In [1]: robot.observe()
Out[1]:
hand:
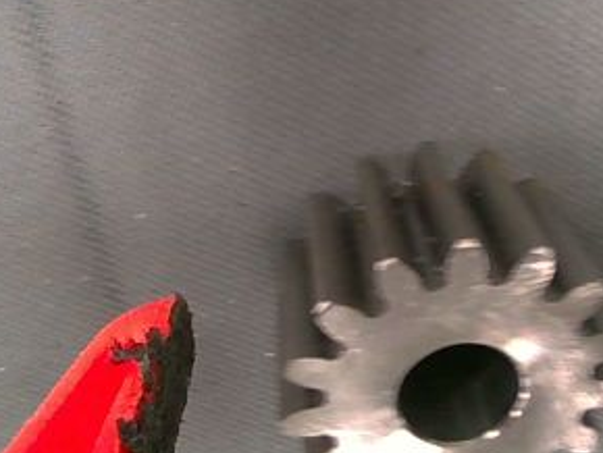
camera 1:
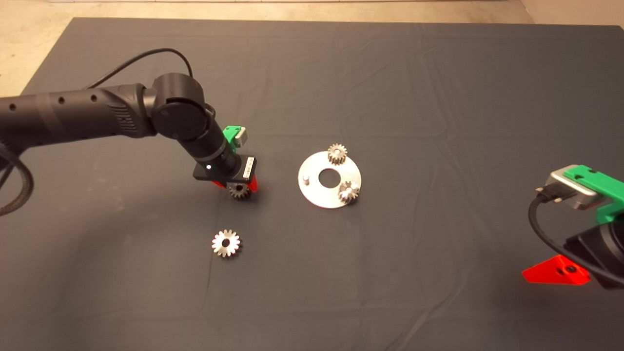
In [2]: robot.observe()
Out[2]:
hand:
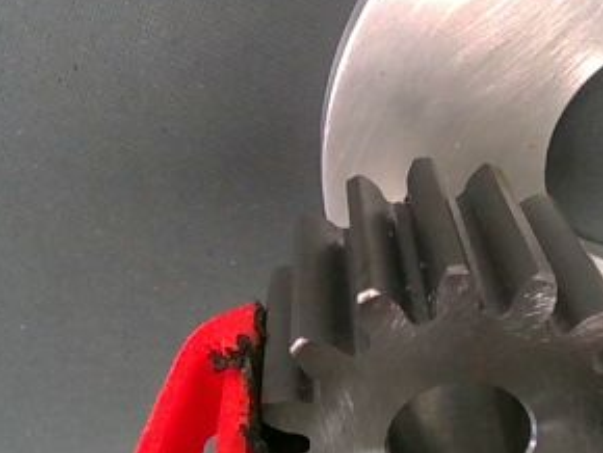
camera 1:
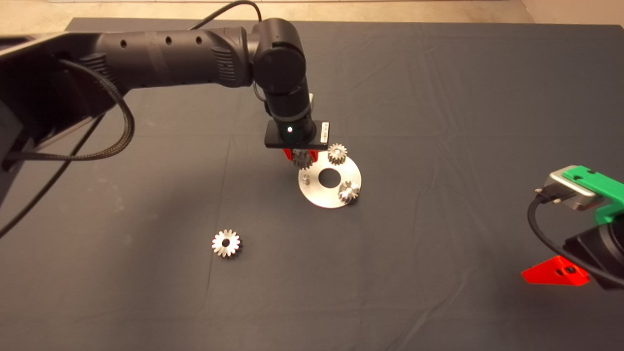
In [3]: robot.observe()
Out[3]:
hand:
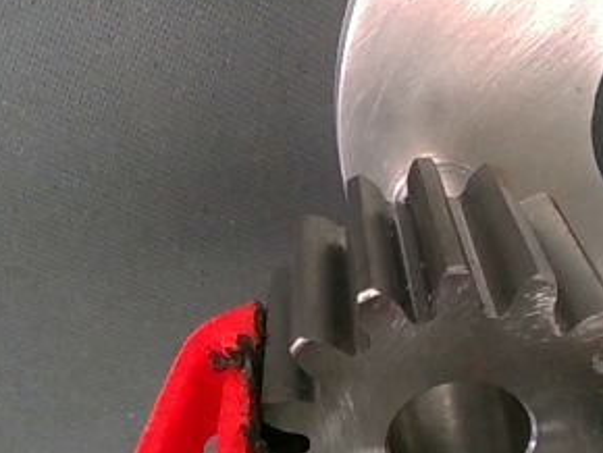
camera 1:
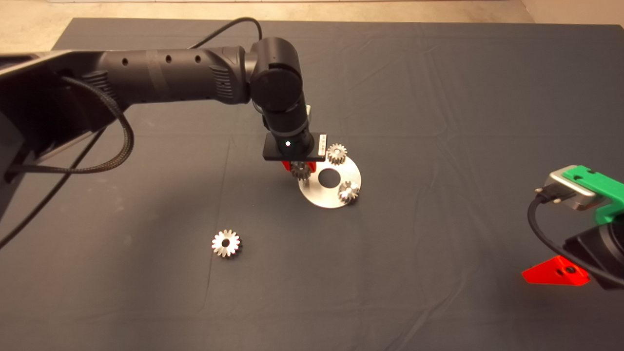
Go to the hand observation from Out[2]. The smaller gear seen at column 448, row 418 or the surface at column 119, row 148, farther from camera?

The surface at column 119, row 148 is deeper.

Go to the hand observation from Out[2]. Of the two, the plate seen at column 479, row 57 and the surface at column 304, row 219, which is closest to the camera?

Should be the surface at column 304, row 219.

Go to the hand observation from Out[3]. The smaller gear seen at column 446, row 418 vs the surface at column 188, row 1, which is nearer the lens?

The smaller gear seen at column 446, row 418, by the look of it.

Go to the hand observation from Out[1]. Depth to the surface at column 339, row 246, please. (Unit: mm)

Depth: 100 mm.

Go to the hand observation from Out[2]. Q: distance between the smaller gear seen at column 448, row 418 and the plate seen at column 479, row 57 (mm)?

approx 75 mm

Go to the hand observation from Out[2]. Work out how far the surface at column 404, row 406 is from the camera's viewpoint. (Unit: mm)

91 mm or so.

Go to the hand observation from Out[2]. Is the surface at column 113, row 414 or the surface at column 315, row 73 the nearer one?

The surface at column 315, row 73, by the look of it.

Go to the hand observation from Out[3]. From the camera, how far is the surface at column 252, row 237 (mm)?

That's 153 mm.

